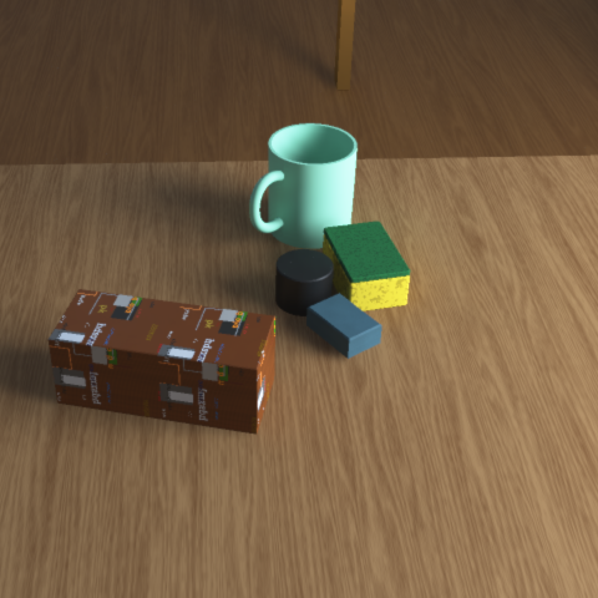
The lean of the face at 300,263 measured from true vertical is 90°.
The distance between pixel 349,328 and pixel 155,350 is 18.4cm.
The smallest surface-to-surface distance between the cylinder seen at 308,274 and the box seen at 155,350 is 8.9cm.
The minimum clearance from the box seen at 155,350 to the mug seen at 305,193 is 17.4cm.
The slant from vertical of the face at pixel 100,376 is 0°.
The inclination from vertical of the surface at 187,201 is 90°.
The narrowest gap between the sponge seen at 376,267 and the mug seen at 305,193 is 2.2cm.
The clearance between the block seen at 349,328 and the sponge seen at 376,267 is 0.5cm.
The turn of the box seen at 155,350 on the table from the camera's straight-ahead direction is 81°.
